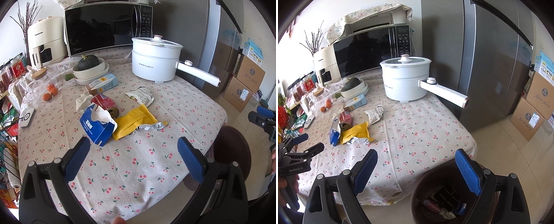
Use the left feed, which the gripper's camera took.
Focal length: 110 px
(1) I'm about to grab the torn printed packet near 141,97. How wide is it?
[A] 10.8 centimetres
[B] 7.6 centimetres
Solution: [B]
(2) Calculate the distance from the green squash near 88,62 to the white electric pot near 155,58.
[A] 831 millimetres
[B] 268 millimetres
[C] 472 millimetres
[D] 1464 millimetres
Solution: [B]
